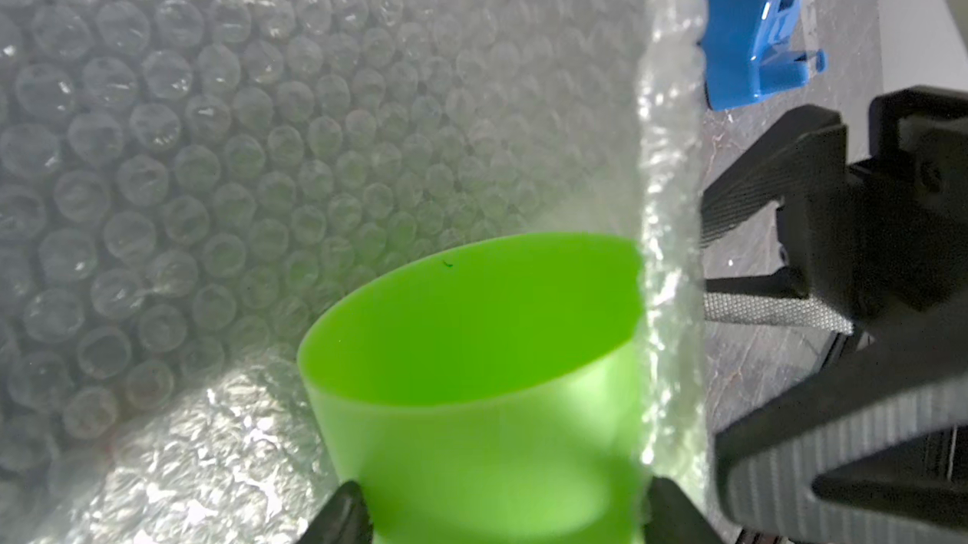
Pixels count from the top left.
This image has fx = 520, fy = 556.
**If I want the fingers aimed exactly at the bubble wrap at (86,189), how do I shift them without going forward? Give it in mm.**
81 millimeters left and 45 millimeters up.

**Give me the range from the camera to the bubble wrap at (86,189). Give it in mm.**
100 millimeters.

